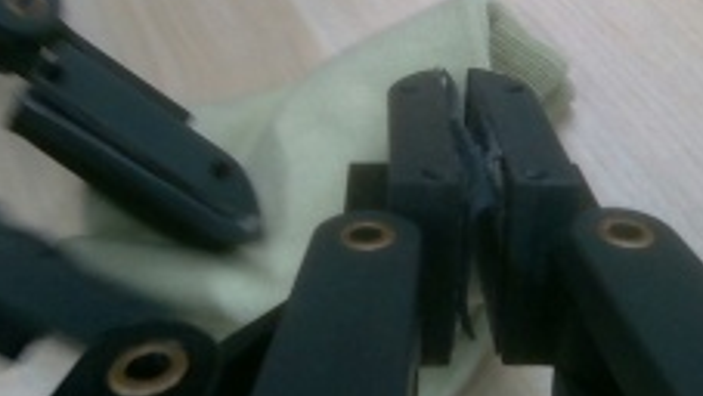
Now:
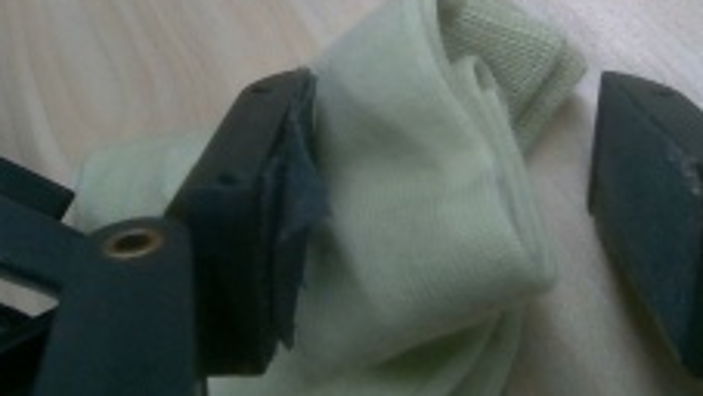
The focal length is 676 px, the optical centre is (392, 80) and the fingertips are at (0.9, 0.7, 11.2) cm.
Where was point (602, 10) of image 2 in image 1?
[576, 39]
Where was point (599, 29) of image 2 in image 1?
[572, 54]
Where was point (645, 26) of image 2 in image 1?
[612, 55]
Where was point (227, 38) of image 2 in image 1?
[235, 38]
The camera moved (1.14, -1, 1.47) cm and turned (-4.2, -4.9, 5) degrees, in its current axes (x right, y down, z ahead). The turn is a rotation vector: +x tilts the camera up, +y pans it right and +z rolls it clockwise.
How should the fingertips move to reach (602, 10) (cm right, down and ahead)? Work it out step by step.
Same point in image 1: (576, 39)
Lens distortion: small
Corrected for the turn = (576, 39) rotated by (4.2, 4.9, -5) degrees = (635, -32)
Parallax in y = -32 - 10 = -42 px
Pixels from centre = -32 - 80 = -112 px
Depth = (focal length · move down - pixels from centre · move ahead) / parallax = (676 · (-1) - (-112) · 1.47) / (-42) = (-676 - (-164.64)) / (-42) = -511.36 / (-42) = 12.2 cm
Right of the camera = (x - centre x) · depth / focal length = (602 - 392) · 12.2 / 676 = 3.8 cm
Down from the camera = (y - centre y) · depth / focal length = (10 - 80) · 12.2 / 676 = -1.3 cm
From the fingertips = (right, down, depth) - fingertips = (3.8, -1.3, 12.2) - (0.9, 0.7, 11.2) = (2.9, -2.0, 1.0) cm
Between the fingers? maybe
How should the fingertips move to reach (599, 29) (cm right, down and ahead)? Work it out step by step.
Same point in image 1: (572, 54)
Lens distortion: small
Corrected for the turn = (572, 54) rotated by (4.2, 4.9, -5) degrees = (632, -16)
Parallax in y = -16 - 29 = -45 px
Pixels from centre = -16 - 80 = -96 px
Depth = (focal length · move down - pixels from centre · move ahead) / parallax = (676 · (-1) - (-96) · 1.47) / (-45) = (-676 - (-141.12)) / (-45) = -534.88 / (-45) = 11.9 cm
Right of the camera = (x - centre x) · depth / focal length = (599 - 392) · 11.9 / 676 = 3.6 cm
Down from the camera = (y - centre y) · depth / focal length = (29 - 80) · 11.9 / 676 = -0.9 cm
From the fingertips = (right, down, depth) - fingertips = (3.6, -0.9, 11.9) - (0.9, 0.7, 11.2) = (2.7, -1.6, 0.7) cm
Between the fingers? maybe
